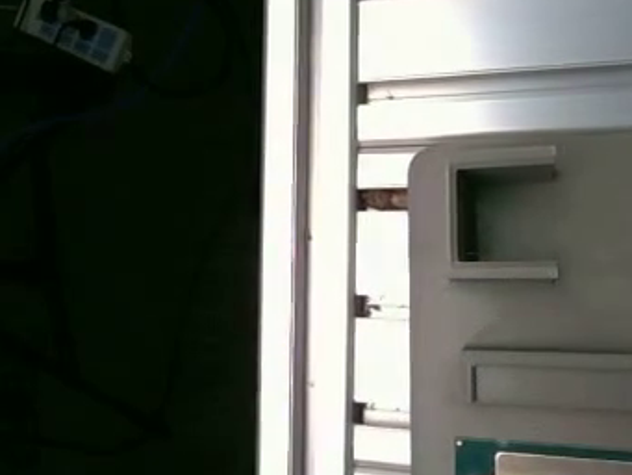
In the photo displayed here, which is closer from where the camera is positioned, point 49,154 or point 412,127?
point 412,127

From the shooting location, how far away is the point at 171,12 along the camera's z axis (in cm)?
111.6

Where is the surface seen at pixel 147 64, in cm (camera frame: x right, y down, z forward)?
(-26.2, -26.9, 112.6)

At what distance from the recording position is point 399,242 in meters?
0.26

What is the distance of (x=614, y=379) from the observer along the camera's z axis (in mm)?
179

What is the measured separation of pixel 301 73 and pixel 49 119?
3.342 ft

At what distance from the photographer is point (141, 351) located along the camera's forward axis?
111.7 centimetres

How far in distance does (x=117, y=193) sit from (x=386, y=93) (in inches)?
36.86

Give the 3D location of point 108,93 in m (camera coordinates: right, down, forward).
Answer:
(-0.329, -0.228, 1.142)

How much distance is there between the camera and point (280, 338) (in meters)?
0.26

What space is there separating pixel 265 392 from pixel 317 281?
0.146 feet

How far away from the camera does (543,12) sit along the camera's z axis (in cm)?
24.7

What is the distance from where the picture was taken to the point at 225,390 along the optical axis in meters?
1.08

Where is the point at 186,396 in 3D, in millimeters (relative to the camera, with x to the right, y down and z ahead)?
(-198, 241, 1098)

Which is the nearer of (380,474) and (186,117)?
(380,474)

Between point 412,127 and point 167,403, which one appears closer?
point 412,127

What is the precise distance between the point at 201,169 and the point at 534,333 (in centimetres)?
94.2

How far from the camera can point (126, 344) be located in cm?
112.4

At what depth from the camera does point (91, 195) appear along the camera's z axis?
3.763 feet

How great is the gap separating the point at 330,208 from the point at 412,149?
3.4cm

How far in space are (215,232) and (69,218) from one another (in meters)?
0.26
